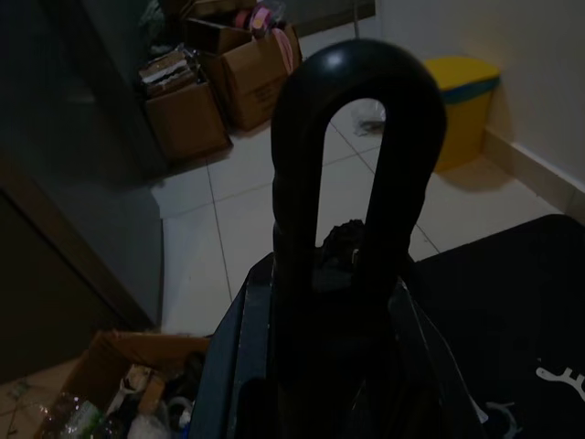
what depth is the spot at column 93, row 251 at
In millimetres, please. Digits only.
647

is the spot at column 512, row 412 closer than 200 mm to the camera
Return a boolean.
False

Camera distance of the spot at column 286, row 54 (millimetres)? Digits only.
1340

Please report the distance between the lens and the spot at column 118, row 187. In millimetres, please. Digits only.
857

So how far away from us is the spot at column 54, row 424 in this picture (millimetres)? Digits only.
528

What's the camera's distance to the spot at column 461, row 191 (millimetres)? Digits only.
959

Tell me how far into the scene the spot at column 236, row 311 sits, measured from the camera. In millimetres, please. Digits only.
73

